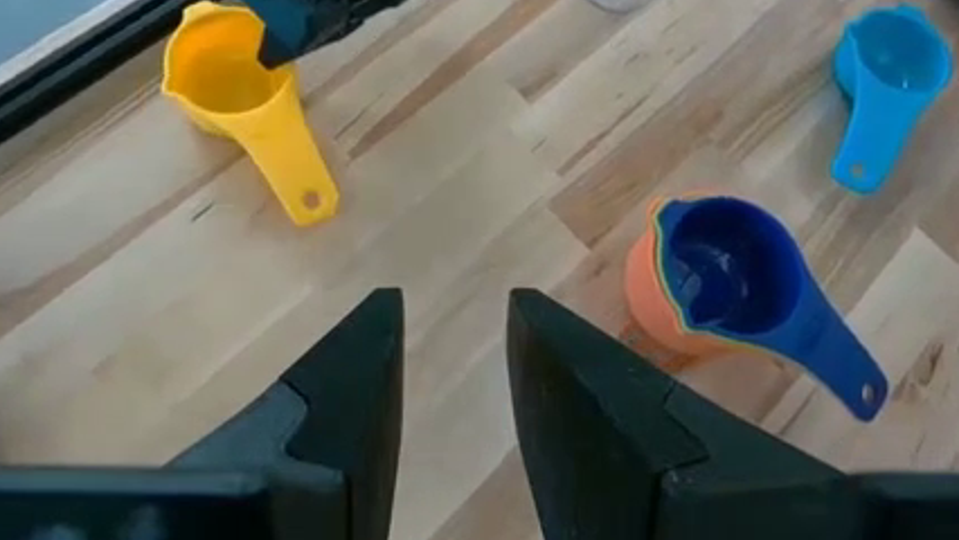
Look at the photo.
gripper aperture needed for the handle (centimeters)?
3.2cm

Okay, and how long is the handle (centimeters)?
5.5cm

